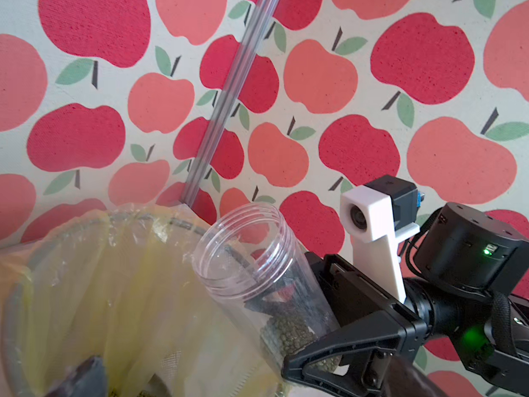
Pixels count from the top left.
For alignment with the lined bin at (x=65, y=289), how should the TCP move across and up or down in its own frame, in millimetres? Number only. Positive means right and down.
-160, 85
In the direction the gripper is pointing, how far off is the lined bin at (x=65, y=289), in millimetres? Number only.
131
